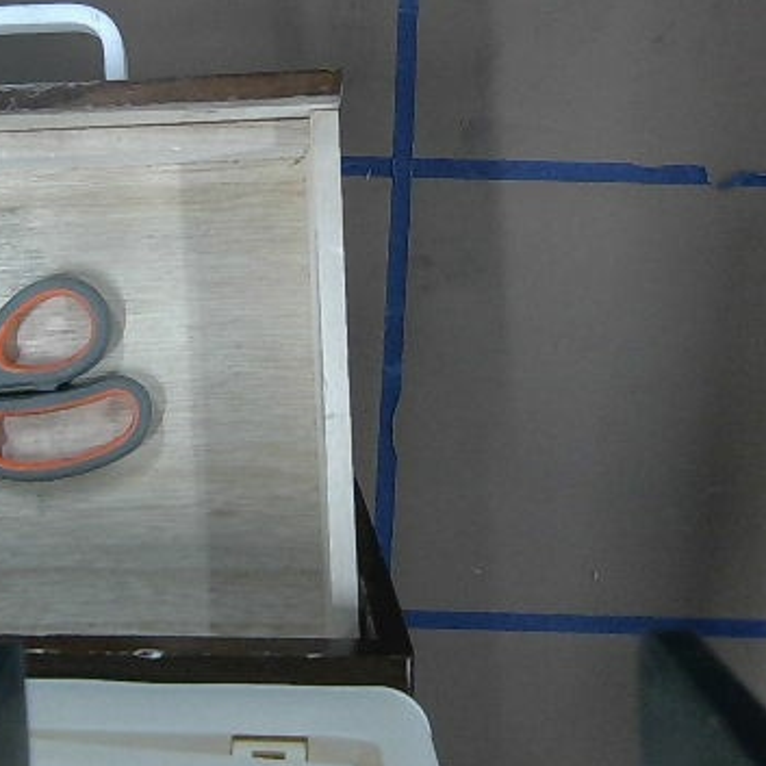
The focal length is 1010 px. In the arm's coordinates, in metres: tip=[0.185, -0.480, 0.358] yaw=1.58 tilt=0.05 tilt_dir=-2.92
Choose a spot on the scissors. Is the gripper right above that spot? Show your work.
Scissors: at (1, 400)
Where the gripper would land: (289, 394)
Offset right in the picture ≈ -0.113 m
Offset up in the picture ≈ 0.002 m
Picture right, in the arm's axes = (cos(yaw), sin(yaw)) = (cos(1.58), sin(1.58)) = (-0.009, 1.000)
Picture up, in the arm's axes = (-sin(yaw), cos(yaw)) = (-1.000, -0.009)
Move = offset right * picture right + offset up * picture up = -0.113 * (-0.009, 1.000) + 0.002 * (-1.000, -0.009) = (-0.001, -0.113) m
Target = tip + move = (0.185, -0.480) + (-0.001, -0.113) = (0.184, -0.593) m
Length of the move = sqrt((-0.001)^2 + (-0.113)^2) = 0.113 m
Lined up (within 0.02 m)? 0.113 >= 0.02, so no
